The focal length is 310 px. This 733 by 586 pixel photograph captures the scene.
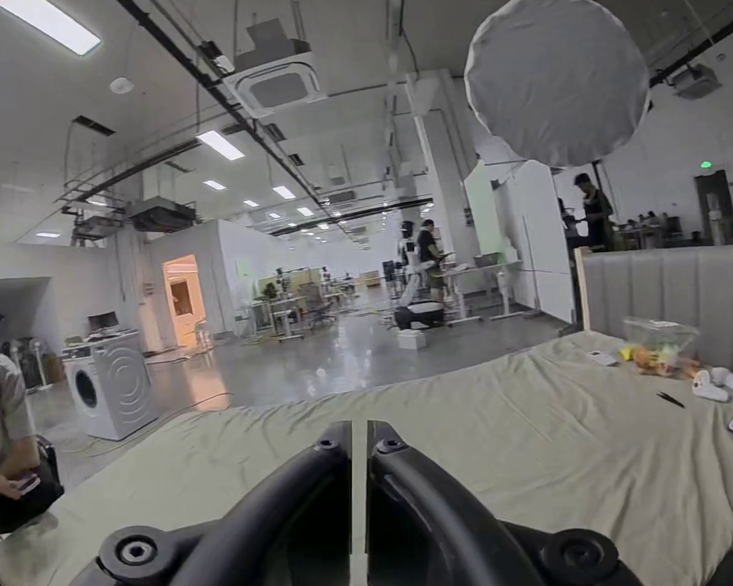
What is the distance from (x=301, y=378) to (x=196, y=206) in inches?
239.03

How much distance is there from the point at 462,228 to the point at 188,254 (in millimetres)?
6273

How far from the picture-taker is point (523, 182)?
313.2 centimetres

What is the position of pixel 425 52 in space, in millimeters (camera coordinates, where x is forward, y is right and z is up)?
(4957, 1209, 4757)

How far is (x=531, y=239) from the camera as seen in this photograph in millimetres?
3329

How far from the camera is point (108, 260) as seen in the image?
5.946 m

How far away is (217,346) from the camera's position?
6246mm

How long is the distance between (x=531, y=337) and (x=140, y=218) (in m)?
7.442

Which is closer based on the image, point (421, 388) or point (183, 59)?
point (421, 388)

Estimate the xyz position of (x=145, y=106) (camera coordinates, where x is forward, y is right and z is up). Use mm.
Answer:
(4361, -4268, 3632)

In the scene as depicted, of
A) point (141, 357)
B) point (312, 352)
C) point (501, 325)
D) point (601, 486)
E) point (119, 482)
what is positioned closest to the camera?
point (601, 486)

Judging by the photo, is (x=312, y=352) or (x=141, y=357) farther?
(x=312, y=352)

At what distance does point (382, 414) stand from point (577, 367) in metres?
0.696

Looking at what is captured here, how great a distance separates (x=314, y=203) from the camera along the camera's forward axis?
7858 millimetres

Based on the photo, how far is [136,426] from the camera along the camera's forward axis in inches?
80.61

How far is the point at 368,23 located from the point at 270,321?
241.20 inches

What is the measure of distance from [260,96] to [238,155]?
1.888 metres

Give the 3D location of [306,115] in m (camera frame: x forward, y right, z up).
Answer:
(6.659, -1.428, 4.250)

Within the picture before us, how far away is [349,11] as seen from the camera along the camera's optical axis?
3687mm

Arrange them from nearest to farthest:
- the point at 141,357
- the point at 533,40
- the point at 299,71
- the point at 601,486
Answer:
the point at 601,486, the point at 533,40, the point at 141,357, the point at 299,71

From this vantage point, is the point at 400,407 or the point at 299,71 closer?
the point at 400,407

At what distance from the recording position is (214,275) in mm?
6795

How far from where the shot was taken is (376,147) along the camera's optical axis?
7.998 meters
